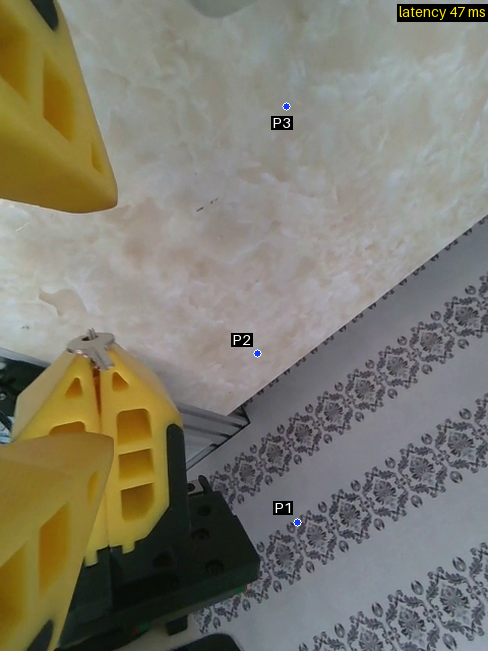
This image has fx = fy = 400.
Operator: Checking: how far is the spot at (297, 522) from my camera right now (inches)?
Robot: around 23.1 inches
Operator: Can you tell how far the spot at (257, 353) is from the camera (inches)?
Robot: around 21.4 inches
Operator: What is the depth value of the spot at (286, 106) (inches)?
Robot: around 12.1 inches
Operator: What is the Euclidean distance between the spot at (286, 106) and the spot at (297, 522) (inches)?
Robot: around 21.4 inches
